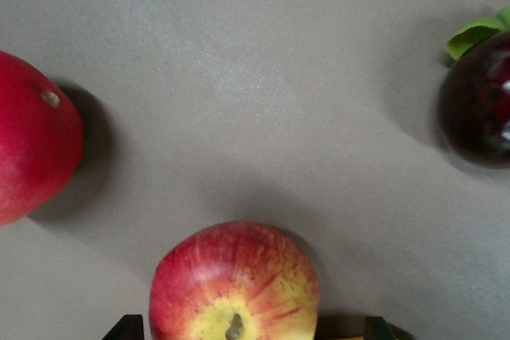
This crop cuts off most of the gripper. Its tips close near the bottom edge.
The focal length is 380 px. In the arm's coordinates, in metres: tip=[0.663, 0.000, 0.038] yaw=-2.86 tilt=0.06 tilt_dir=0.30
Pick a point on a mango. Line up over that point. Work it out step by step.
Mango: pixel (14, 133)
Going straight down, the gripper lands at: (253, 336)
Offset right in the picture ≈ -0.091 m
Offset up in the picture ≈ 0.090 m
Picture right, in the arm's axes = (cos(yaw), sin(yaw)) = (cos(-2.86), sin(-2.86)) = (-0.961, -0.278)
Picture up, in the arm's axes = (-sin(yaw), cos(yaw)) = (0.278, -0.961)
Move = offset right * picture right + offset up * picture up = -0.091 * (-0.961, -0.278) + 0.090 * (0.278, -0.961) = (0.112, -0.061) m
New position = tip + move = (0.663, 0.000) + (0.112, -0.061) = (0.775, -0.061) m
Length of the move = sqrt(0.112^2 + (-0.061)^2) = 0.128 m
Lined up already (within 0.02 m)? 0.128 >= 0.02, so no
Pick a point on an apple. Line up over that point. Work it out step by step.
Apple: pixel (233, 308)
Going straight down, the gripper lands at: (253, 336)
Offset right in the picture ≈ -0.004 m
Offset up in the picture ≈ 0.022 m
Picture right, in the arm's axes = (cos(yaw), sin(yaw)) = (cos(-2.86), sin(-2.86)) = (-0.961, -0.278)
Picture up, in the arm's axes = (-sin(yaw), cos(yaw)) = (0.278, -0.961)
Move = offset right * picture right + offset up * picture up = -0.004 * (-0.961, -0.278) + 0.022 * (0.278, -0.961) = (0.010, -0.020) m
New position = tip + move = (0.663, 0.000) + (0.010, -0.020) = (0.673, -0.020) m
Length of the move = sqrt(0.010^2 + (-0.020)^2) = 0.022 m
Lined up already (within 0.02 m)? 0.022 >= 0.02, so no
